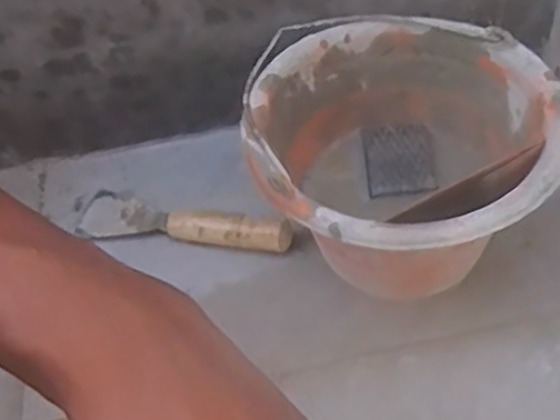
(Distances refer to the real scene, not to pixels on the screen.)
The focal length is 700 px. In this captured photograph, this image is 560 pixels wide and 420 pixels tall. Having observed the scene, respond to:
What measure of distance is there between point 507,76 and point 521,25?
0.621ft

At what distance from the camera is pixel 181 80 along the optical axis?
732 mm

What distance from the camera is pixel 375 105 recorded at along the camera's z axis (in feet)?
2.168

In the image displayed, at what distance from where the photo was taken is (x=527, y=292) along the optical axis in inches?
24.09

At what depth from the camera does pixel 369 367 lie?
583mm

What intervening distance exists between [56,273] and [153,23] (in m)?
0.524

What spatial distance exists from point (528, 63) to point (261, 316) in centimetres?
31.7

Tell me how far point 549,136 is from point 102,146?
479 mm

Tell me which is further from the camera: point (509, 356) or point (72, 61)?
point (72, 61)

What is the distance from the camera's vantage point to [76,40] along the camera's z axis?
69.0 cm

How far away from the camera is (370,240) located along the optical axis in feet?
1.557

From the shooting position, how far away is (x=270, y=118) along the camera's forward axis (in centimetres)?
57.8

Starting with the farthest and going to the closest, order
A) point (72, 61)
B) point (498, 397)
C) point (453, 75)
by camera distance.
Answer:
point (72, 61) > point (453, 75) > point (498, 397)

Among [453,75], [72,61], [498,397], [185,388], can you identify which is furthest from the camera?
[72,61]

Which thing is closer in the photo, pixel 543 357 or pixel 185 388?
pixel 185 388

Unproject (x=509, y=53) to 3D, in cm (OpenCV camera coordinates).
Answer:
(19.6, -13.3, 58.2)

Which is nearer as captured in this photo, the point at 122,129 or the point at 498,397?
the point at 498,397

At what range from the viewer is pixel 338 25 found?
2.065 ft

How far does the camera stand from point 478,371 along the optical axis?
567 mm

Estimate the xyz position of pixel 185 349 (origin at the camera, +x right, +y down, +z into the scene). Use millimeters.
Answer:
(-26, 39, 195)

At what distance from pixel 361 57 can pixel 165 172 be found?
0.264 meters

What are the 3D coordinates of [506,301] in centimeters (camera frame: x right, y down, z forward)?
(20.1, 8.1, 60.8)

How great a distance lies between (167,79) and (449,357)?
1.303 ft
